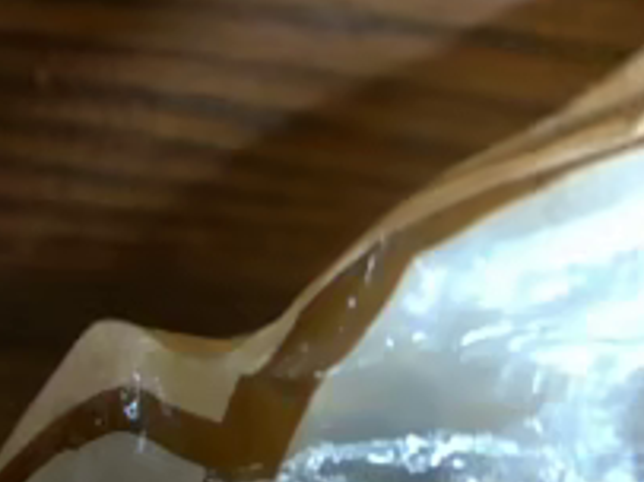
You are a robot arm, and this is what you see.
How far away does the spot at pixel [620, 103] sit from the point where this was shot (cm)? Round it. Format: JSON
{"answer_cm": 9}
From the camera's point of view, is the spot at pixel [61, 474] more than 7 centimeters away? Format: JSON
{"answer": true}
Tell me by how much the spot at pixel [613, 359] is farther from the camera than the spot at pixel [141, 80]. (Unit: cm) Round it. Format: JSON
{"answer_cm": 2}
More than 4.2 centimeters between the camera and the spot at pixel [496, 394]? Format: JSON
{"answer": true}
